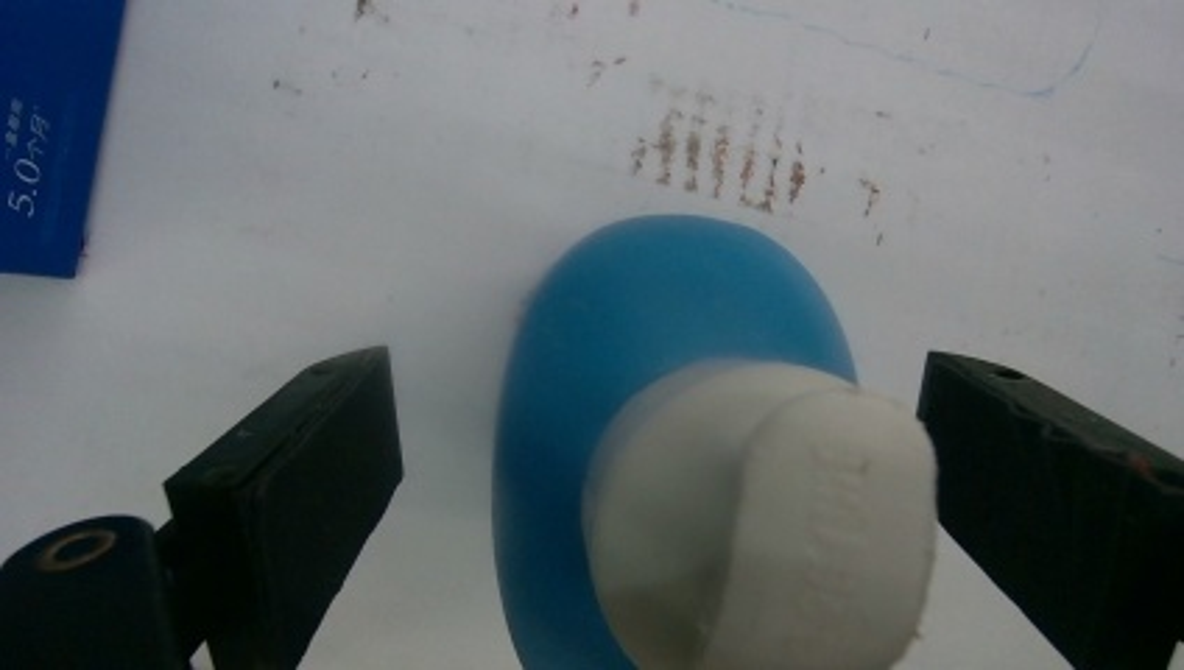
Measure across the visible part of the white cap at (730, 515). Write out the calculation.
Physical size ≈ 3.0 cm
Edges: (585, 515), (934, 515)
Apparent size = 934 − 585 = 349 px
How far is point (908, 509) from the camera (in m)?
0.05
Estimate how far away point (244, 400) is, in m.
0.23
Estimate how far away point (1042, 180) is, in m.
0.26
